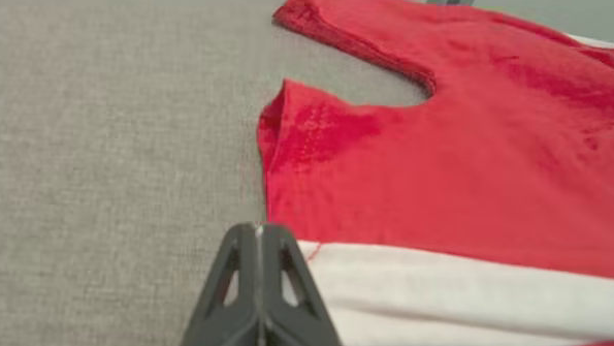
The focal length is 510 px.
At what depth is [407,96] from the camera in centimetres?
26.2

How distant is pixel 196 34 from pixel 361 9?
10.0 cm

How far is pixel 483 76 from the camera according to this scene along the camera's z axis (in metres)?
0.265

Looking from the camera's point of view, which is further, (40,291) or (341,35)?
(341,35)

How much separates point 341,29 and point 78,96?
5.83 inches

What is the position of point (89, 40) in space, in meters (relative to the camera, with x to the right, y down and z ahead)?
(-0.102, -0.062, 0.232)

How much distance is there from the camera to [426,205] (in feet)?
0.595

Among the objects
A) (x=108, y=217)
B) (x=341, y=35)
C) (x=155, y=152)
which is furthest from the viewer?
(x=341, y=35)

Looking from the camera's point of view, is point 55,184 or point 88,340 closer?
point 88,340

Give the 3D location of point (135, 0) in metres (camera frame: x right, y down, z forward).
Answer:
(-0.095, -0.096, 0.280)

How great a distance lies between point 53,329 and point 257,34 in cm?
19.7

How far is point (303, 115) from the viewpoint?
205mm

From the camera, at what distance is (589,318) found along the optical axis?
0.429 ft

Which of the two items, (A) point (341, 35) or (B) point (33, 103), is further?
(A) point (341, 35)

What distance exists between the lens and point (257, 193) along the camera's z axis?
0.179 meters

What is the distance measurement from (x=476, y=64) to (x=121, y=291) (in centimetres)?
21.5

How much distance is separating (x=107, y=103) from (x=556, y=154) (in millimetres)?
187

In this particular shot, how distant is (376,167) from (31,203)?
0.392 feet

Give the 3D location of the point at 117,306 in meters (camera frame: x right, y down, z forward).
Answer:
(-0.052, 0.037, 0.134)

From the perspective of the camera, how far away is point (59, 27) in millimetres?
237

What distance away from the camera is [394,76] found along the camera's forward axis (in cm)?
27.5

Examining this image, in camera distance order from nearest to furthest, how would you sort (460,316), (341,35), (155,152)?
(460,316)
(155,152)
(341,35)

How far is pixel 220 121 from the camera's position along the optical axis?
207mm
